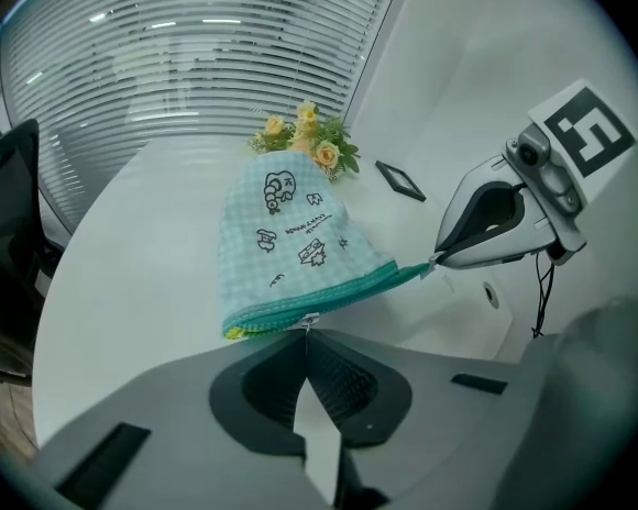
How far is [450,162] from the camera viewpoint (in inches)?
15.71

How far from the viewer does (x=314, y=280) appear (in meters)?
0.13

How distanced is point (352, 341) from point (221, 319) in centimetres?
10.5

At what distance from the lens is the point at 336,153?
0.24m

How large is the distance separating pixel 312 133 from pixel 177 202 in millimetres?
229

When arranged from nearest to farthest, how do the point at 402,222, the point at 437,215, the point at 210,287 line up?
the point at 210,287
the point at 402,222
the point at 437,215

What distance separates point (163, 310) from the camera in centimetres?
10.6

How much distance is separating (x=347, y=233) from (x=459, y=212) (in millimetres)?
107

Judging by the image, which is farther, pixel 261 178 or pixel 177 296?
pixel 261 178

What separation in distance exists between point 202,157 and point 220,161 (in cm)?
4.2

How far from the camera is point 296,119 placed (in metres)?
0.37

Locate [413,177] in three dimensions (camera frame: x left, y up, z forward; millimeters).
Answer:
(-336, 272, 514)

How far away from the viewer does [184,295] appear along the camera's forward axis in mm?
120

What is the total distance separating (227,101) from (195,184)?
0.28m

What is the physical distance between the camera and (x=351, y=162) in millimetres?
304

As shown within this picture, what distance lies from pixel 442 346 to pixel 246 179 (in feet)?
0.96

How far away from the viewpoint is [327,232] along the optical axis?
155 millimetres

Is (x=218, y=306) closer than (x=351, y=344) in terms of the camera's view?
No

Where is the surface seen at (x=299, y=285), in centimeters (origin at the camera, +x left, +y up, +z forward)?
(1.5, -2.4, 12.9)

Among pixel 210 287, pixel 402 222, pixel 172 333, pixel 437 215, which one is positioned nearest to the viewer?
pixel 172 333

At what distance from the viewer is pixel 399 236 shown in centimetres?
26.6

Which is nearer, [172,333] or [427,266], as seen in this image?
[172,333]

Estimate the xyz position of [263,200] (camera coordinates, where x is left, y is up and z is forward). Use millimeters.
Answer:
(55, 54, 155)
